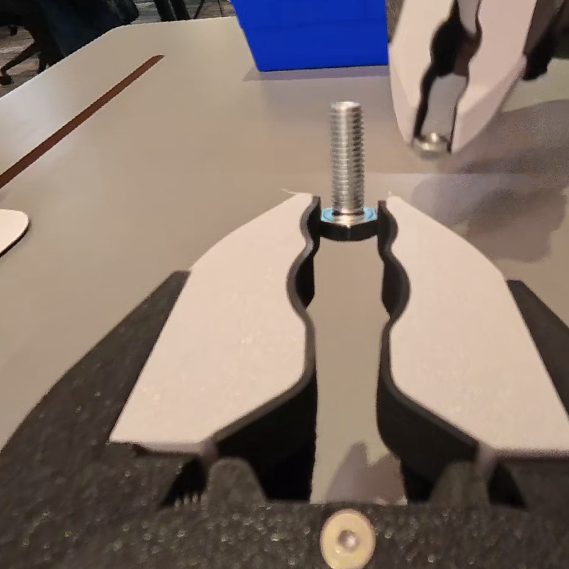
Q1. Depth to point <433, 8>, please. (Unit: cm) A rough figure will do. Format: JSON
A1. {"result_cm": 21}

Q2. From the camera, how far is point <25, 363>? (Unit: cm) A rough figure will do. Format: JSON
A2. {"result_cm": 28}

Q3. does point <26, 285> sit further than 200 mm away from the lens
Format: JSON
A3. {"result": true}

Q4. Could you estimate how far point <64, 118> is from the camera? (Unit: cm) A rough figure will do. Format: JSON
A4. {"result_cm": 53}

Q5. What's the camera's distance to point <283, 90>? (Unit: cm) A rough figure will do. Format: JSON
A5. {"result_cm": 47}

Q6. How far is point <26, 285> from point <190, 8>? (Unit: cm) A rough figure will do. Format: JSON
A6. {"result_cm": 411}

